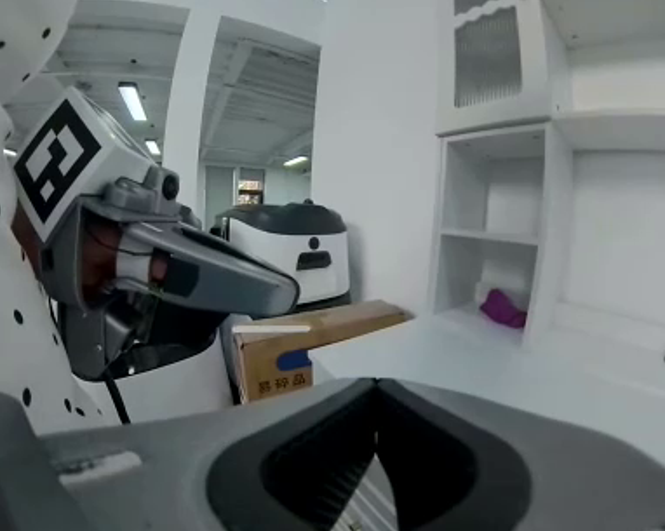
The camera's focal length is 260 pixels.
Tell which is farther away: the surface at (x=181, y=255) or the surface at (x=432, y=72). The surface at (x=432, y=72).
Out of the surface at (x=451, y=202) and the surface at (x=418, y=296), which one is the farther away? The surface at (x=418, y=296).
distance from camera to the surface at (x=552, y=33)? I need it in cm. 33.6 centimetres.
